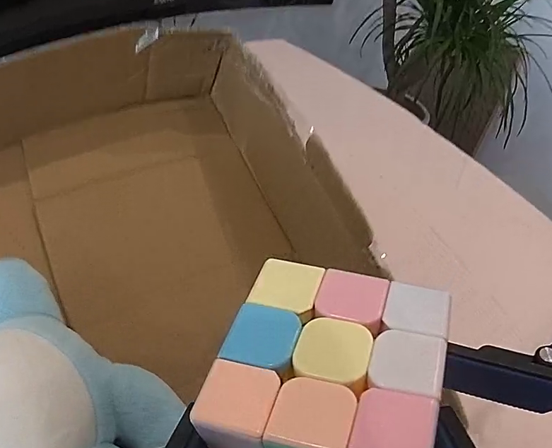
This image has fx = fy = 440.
how about the spot at pixel 40,286, is it farther than 10 centimetres from the camera
True or false? Answer: True.
how about the spot at pixel 267,56, is it farther than 50 centimetres from the camera
True or false? Answer: True.
how about the spot at pixel 457,299, is it farther than 50 centimetres from the camera
True or false? Answer: False.
